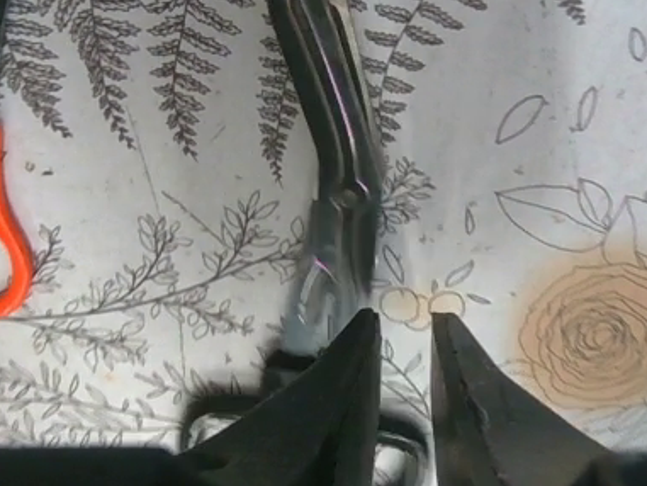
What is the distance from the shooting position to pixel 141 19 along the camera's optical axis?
0.142 metres

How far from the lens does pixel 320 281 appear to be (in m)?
0.161

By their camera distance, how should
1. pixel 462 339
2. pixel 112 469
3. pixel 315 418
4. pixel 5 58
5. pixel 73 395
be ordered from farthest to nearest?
pixel 73 395 → pixel 5 58 → pixel 462 339 → pixel 315 418 → pixel 112 469

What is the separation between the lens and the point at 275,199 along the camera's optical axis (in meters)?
0.157

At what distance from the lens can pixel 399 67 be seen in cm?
14.1

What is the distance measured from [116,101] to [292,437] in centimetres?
9.1

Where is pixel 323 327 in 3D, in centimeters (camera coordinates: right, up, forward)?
(0.1, -1.9, 16.7)

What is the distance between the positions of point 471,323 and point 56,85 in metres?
0.100

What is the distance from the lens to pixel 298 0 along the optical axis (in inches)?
5.26

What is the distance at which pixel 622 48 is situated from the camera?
0.134 m

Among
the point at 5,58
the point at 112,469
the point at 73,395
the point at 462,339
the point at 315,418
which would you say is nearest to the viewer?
the point at 112,469

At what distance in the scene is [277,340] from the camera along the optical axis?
17.3 cm

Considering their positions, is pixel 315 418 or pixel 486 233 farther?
pixel 486 233

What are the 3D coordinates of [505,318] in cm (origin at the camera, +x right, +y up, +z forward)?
(4.2, -1.7, 16.4)

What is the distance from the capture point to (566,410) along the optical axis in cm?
17.4

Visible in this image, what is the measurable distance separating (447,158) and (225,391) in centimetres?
7.9

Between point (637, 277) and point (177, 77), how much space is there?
0.106 meters

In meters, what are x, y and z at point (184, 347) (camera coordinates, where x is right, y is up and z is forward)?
(-0.032, -0.024, 0.177)

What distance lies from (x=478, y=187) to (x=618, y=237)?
0.033 m

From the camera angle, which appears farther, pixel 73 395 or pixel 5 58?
pixel 73 395

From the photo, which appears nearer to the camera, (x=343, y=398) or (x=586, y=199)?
(x=343, y=398)

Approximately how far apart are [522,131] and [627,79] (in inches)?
0.89

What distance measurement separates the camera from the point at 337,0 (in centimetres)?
13.4
